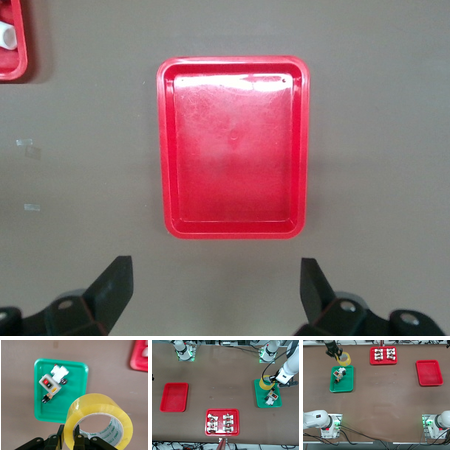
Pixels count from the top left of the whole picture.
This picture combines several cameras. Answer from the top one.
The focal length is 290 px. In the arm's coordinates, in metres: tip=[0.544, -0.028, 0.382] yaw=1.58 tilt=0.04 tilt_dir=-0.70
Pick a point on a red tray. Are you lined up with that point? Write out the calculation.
Red tray: pixel (232, 229)
Where the gripper would land: (235, 162)
Offset right in the image ≈ -0.005 m
Offset up in the image ≈ -0.128 m
Image right, in the arm's axes = (cos(yaw), sin(yaw)) = (cos(1.58), sin(1.58)) = (-0.009, 1.000)
Image up, in the arm's axes = (-sin(yaw), cos(yaw)) = (-1.000, -0.009)
Move = offset right · image right + offset up · image up = -0.005 · (-0.009, 1.000) + (-0.128) · (-1.000, -0.009) = (0.128, -0.004) m
New position = tip + move = (0.544, -0.028) + (0.128, -0.004) = (0.672, -0.032) m
Length of the move = √(0.128² + (-0.004)²) = 0.128 m
Lined up (within 0.02 m)? 0.128 ≥ 0.02, so no
